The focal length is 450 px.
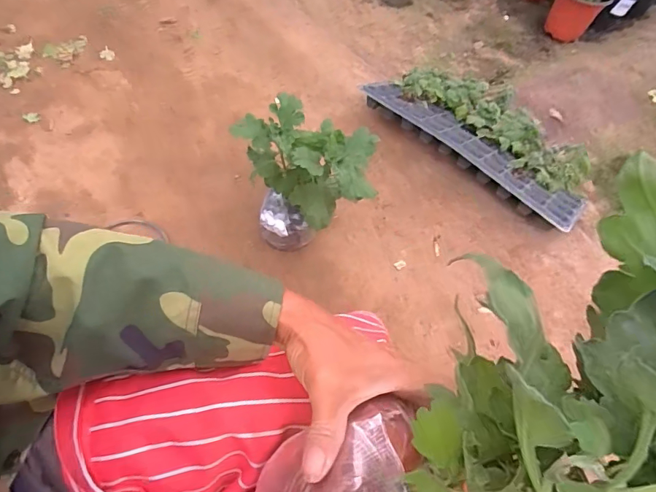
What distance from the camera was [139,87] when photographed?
118.2 cm

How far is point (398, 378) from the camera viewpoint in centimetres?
32.2

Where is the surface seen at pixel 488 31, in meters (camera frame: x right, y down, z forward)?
(0.516, -0.693, 1.508)

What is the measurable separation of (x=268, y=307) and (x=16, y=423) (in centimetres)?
27.4

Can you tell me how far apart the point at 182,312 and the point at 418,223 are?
754 millimetres

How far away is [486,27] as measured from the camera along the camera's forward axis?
152.5 cm

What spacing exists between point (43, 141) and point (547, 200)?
1176 millimetres

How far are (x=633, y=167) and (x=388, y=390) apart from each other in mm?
197

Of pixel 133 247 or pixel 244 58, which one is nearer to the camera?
pixel 133 247

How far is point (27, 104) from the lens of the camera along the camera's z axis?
1.110 metres

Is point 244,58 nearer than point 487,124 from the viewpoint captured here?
No

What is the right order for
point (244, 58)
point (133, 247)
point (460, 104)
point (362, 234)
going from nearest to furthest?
point (133, 247) < point (362, 234) < point (460, 104) < point (244, 58)

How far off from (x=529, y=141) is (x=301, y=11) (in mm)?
844

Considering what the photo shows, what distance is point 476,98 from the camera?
3.550 feet

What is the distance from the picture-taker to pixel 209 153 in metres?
1.108

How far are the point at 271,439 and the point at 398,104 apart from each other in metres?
0.851

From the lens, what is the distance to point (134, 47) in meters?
1.315

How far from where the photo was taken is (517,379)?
0.175 meters

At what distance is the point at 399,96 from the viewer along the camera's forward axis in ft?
3.531

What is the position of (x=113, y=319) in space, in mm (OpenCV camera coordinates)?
(-158, 54, 325)

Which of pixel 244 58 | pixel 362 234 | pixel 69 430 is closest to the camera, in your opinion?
pixel 69 430

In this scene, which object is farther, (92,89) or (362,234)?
(92,89)

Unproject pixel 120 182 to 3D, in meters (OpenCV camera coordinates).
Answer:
(-0.472, -0.143, 1.002)
